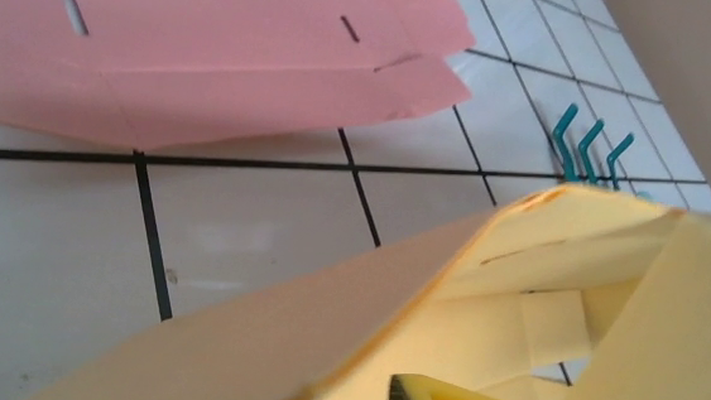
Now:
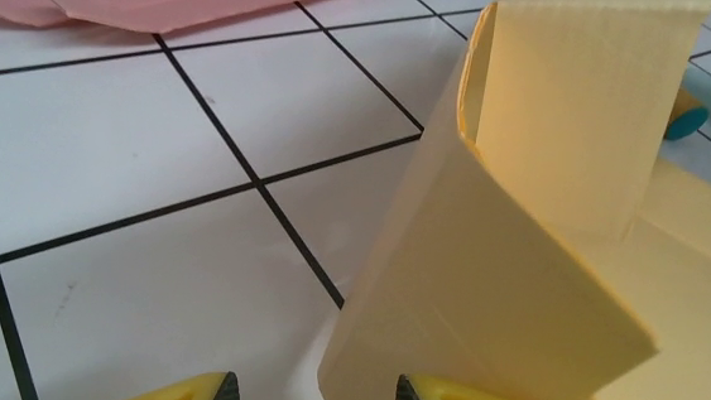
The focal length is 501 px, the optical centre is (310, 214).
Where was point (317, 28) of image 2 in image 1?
[347, 165]
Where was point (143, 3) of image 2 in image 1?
[135, 63]
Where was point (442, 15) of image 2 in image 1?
[486, 175]
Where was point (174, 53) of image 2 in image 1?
[152, 173]
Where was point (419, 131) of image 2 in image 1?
hidden
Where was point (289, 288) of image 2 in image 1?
out of view
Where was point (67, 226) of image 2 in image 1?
out of view
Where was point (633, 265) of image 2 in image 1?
out of view
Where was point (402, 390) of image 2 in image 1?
on the gripper
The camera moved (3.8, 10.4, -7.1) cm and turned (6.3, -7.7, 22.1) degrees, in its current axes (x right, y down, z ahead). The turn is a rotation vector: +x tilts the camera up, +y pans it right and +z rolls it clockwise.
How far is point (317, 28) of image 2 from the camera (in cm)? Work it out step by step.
In image 1: (347, 165)
Lens distortion: small
Corrected for the turn = (347, 165) rotated by (-6.3, 7.7, -22.1) degrees = (403, 195)
Disparity in y = 195 - 28 = 167 px
Pixels from centre = 195 - 214 = -19 px
Depth = (focal length * move down - pixels from centre * move ahead) / disparity = (501 * 10.4 - (-19) * (-7.1)) / 167 = (5210.4 - 134.9) / 167 = 5075.5 / 167 = 30.4 cm
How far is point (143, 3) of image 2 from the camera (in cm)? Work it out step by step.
In image 1: (135, 63)
Lens distortion: small
Corrected for the turn = (135, 63) rotated by (-6.3, 7.7, -22.1) degrees = (178, 184)
Disparity in y = 184 - 3 = 181 px
Pixels from centre = 184 - 214 = -30 px
Depth = (focal length * move down - pixels from centre * move ahead) / disparity = (501 * 10.4 - (-30) * (-7.1)) / 181 = (5210.4 - 213) / 181 = 4997.4 / 181 = 27.6 cm
